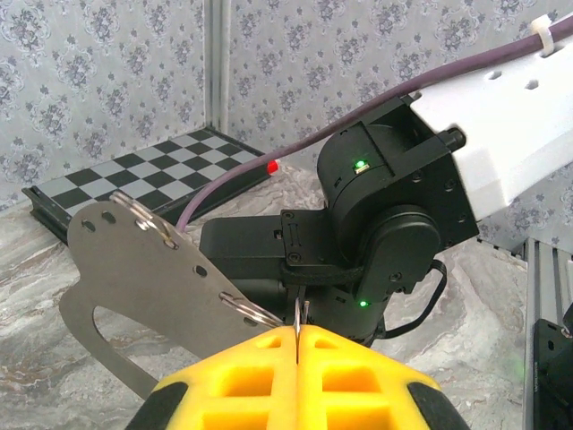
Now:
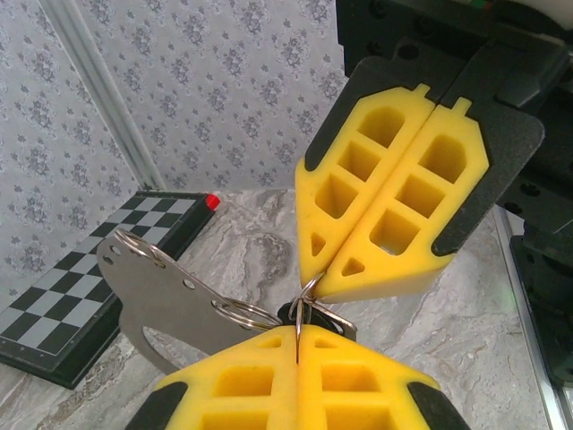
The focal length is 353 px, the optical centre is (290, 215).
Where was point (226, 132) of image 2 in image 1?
[309, 110]
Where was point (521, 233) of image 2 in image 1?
[550, 319]
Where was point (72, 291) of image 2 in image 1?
[125, 188]
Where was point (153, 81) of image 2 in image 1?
[266, 34]
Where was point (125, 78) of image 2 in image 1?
[242, 20]
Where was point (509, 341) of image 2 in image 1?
[507, 407]
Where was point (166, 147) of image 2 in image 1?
[247, 99]
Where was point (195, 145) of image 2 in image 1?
[274, 109]
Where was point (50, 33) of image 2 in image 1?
out of view
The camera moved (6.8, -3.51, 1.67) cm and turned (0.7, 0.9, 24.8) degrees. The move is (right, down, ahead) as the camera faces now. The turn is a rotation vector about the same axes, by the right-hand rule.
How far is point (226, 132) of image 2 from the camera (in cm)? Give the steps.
Match in image 1: (309, 110)
Lens distortion: small
Without the rotation = (309, 110) rotated by (-0.7, -0.9, -24.8) degrees = (259, 117)
Shift in x = 259 − 226 = 33 px
Pixels from centre = 259 − 290 = -31 px
Depth = (focal length × move right − pixels from centre × move ahead) ÷ shift = (353 × 6.8 − (-31) × 1.67) ÷ 33 = (2400.4 − (-51.77)) ÷ 33 = 2452.17 ÷ 33 = 74.3 cm
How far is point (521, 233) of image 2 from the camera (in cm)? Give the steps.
Match in image 1: (550, 319)
Lens distortion: small
Without the rotation = (550, 319) rotated by (-0.7, -0.9, -24.8) degrees = (562, 206)
Shift in x = 562 − 521 = 41 px
Pixels from centre = 562 − 290 = 272 px
Depth = (focal length × move right − pixels from centre × move ahead) ÷ shift = (353 × 6.8 − 272 × 1.67) ÷ 41 = (2400.4 − 454.24) ÷ 41 = 1946.16 ÷ 41 = 47.5 cm
